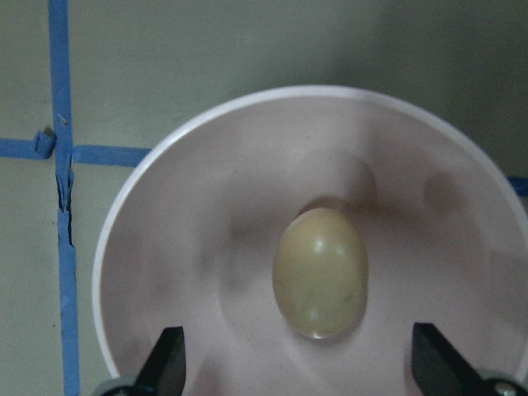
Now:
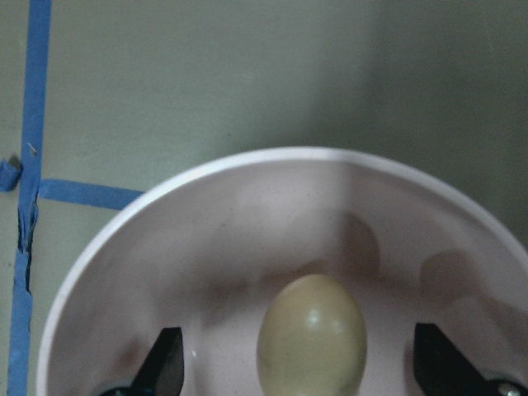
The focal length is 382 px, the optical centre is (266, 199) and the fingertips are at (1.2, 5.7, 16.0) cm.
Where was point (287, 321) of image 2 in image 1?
[297, 246]
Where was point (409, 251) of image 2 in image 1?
[403, 182]
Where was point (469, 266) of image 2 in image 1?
[457, 193]
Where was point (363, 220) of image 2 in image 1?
[361, 158]
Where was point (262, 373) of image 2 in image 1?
[278, 293]
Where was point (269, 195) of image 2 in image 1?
[274, 141]
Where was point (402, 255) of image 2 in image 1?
[396, 187]
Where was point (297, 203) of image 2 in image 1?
[300, 145]
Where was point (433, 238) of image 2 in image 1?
[425, 169]
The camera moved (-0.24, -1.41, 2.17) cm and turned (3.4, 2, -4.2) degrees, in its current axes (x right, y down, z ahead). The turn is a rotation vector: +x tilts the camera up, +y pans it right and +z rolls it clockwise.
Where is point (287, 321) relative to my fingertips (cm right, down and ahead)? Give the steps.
Match in image 1: (297, 246)
Lens distortion: small
With the camera's turn undone = (297, 246) rotated by (-3.4, -2, 4.2) degrees = (279, 271)
Disparity in y = 271 − 321 = -50 px
Pixels from centre = 271 − 199 = 72 px
Depth = (focal length × move down − pixels from centre × move ahead) / disparity = (382 × (-1.41) − 72 × 2.17) / (-50) = (-538.62 − 156.24) / (-50) = -694.86 / (-50) = 13.9 cm
Right of the camera = (x − centre x) × depth / focal length = (287 − 266) × 13.9 / 382 = 0.8 cm
Down from the camera = (y − centre y) × depth / focal length = (321 − 199) × 13.9 / 382 = 4.4 cm
From the fingertips = (right, down, depth) − fingertips = (0.8, 4.4, 13.9) − (1.2, 5.7, 16.0) = (-0.4, -1.3, -2.1) cm
Would the fingertips close on that exact spot? maybe
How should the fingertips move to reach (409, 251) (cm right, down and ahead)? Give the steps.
Match in image 1: (403, 182)
Lens distortion: small
With the camera's turn undone = (403, 182) rotated by (-3.4, -2, 4.2) degrees = (388, 214)
Disparity in y = 214 − 251 = -37 px
Pixels from centre = 214 − 199 = 15 px
Depth = (focal length × move down − pixels from centre × move ahead) / disparity = (382 × (-1.41) − 15 × 2.17) / (-37) = (-538.62 − 32.55) / (-37) = -571.17 / (-37) = 15.4 cm
Right of the camera = (x − centre x) × depth / focal length = (409 − 266) × 15.4 / 382 = 5.8 cm
Down from the camera = (y − centre y) × depth / focal length = (251 − 199) × 15.4 / 382 = 2.1 cm
From the fingertips = (right, down, depth) − fingertips = (5.8, 2.1, 15.4) − (1.2, 5.7, 16.0) = (4.6, -3.6, -0.6) cm
Would the fingertips close on that exact spot? no
